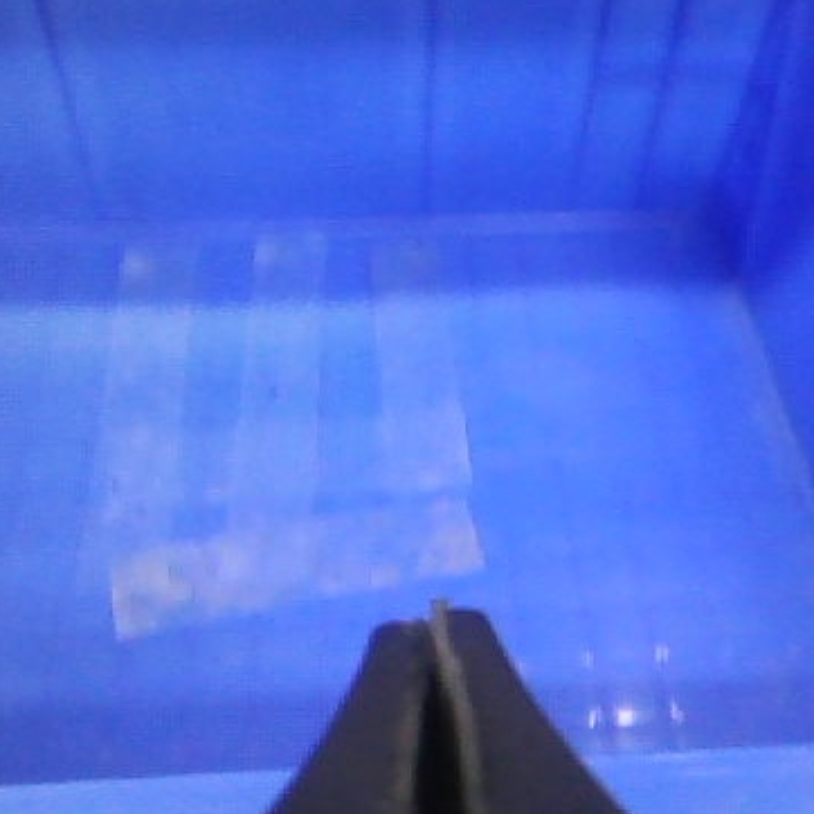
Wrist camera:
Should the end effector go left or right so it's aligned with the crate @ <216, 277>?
left
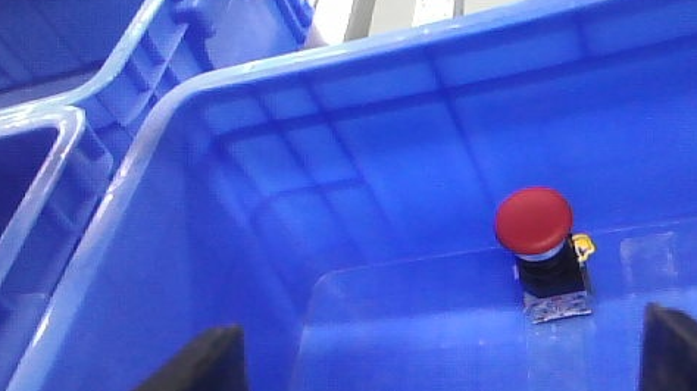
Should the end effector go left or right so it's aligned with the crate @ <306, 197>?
left
